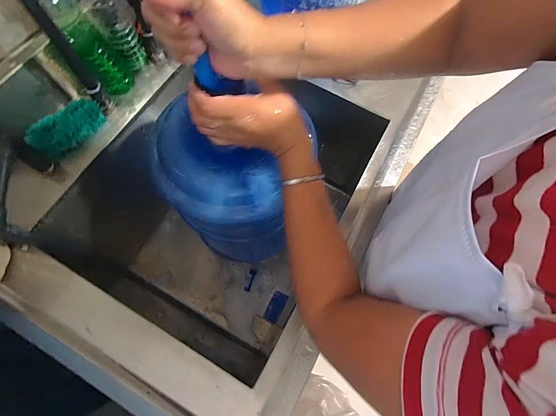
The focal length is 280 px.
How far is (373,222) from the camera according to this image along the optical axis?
0.485 metres

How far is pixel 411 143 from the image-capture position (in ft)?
1.745

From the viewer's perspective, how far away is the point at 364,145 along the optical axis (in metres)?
0.866

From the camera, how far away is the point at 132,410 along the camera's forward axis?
0.373m

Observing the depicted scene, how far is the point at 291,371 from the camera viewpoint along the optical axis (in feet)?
1.310

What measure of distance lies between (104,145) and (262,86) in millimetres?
368

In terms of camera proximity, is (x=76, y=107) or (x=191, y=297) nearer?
(x=76, y=107)

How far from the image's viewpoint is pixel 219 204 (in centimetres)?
39.0

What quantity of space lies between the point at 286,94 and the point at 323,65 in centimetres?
5.5

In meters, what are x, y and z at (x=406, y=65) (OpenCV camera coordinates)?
(0.136, -0.152, 0.301)

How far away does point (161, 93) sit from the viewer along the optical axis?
0.571 meters

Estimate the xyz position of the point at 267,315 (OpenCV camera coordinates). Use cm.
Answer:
(-2.8, 27.9, 73.8)

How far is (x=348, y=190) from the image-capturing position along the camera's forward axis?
882 mm

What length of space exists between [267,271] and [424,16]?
2.130 ft

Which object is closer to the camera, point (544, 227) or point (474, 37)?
point (544, 227)

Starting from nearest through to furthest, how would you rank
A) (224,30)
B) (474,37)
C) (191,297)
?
1. (224,30)
2. (474,37)
3. (191,297)

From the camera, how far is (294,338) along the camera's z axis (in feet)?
1.349

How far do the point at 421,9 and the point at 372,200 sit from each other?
28.7cm

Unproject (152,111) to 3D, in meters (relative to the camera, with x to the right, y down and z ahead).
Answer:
(-0.250, -0.194, 0.567)

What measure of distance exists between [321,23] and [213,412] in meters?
0.476

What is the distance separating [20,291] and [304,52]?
522 millimetres

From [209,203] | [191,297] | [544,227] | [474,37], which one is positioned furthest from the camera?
[191,297]
